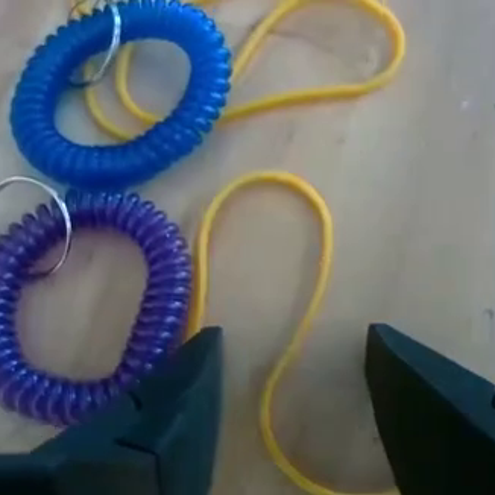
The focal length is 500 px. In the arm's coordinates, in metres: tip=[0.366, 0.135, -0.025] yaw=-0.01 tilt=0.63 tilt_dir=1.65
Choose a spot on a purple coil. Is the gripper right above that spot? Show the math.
Purple coil: pixel (79, 310)
Where the gripper would land: (307, 356)
Offset right in the picture ~ -0.046 m
Offset up in the picture ~ 0.008 m
Picture right, in the arm's axes = (cos(yaw), sin(yaw)) = (cos(-0.01), sin(-0.01)) = (1.000, -0.010)
Picture up, in the arm's axes = (-sin(yaw), cos(yaw)) = (0.010, 1.000)
Move = offset right * picture right + offset up * picture up = -0.046 * (1.000, -0.010) + 0.008 * (0.010, 1.000) = (-0.046, 0.008) m
New position = tip + move = (0.366, 0.135) + (-0.046, 0.008) = (0.320, 0.143) m
Length of the move = sqrt((-0.046)**2 + 0.008**2) = 0.047 m
Lined up (within 0.02 m)? 0.047 >= 0.02, so no
